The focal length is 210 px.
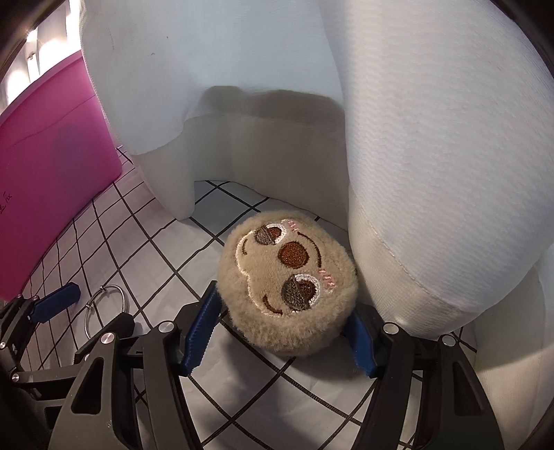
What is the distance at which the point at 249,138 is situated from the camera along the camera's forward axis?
153 millimetres

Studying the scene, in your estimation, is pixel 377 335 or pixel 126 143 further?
pixel 126 143

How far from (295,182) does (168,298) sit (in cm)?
12.2

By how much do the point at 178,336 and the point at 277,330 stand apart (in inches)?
1.56

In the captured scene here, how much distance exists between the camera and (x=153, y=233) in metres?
0.161

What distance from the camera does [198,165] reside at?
18.5 cm

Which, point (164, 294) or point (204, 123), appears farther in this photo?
point (204, 123)

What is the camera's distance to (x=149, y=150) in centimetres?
11.9

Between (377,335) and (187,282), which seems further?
(187,282)

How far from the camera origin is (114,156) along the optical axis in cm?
20.7

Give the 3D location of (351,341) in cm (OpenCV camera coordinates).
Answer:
(3.3, 4.8, 8.4)

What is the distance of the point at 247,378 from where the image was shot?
9.6 cm

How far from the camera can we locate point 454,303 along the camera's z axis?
45mm

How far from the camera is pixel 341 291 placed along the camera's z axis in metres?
0.085

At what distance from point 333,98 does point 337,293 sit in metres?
0.097

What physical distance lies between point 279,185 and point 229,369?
0.443ft

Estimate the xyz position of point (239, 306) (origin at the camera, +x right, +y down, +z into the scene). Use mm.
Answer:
(-16, 30, 84)
